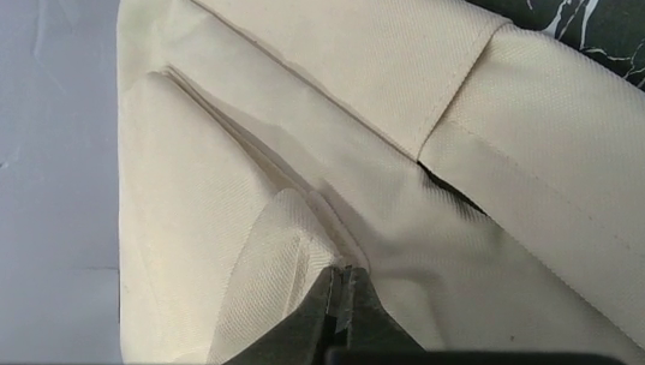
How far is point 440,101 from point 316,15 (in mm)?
67

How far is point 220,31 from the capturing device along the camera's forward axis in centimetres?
24.8

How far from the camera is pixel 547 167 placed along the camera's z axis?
0.497 feet

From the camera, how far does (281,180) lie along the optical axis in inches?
7.94

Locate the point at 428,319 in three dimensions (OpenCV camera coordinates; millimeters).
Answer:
(33, 43, 158)

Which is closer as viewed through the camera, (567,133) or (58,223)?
(567,133)

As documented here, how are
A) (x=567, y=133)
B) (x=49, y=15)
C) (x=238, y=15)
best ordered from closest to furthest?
1. (x=567, y=133)
2. (x=238, y=15)
3. (x=49, y=15)

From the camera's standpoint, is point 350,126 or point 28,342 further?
point 28,342

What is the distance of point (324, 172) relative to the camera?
0.196 m

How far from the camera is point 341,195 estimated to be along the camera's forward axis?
0.189 m

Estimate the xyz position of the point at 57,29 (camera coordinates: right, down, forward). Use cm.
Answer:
(-25.3, -14.6, 53.3)

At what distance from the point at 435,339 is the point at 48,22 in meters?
0.514

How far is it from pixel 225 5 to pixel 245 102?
0.049 meters

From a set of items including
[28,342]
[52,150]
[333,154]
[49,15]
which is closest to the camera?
[333,154]

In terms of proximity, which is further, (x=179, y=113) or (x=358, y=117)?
(x=179, y=113)

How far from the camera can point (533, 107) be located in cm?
15.5

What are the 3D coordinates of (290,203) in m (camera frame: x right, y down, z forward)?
(-0.011, 0.007, 0.182)

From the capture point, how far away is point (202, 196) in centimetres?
22.4

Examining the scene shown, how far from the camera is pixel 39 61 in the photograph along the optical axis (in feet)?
1.767

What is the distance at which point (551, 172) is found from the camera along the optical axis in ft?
0.492

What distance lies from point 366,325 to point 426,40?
0.116 meters

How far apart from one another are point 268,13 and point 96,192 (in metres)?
0.484

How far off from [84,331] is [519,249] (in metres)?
0.720
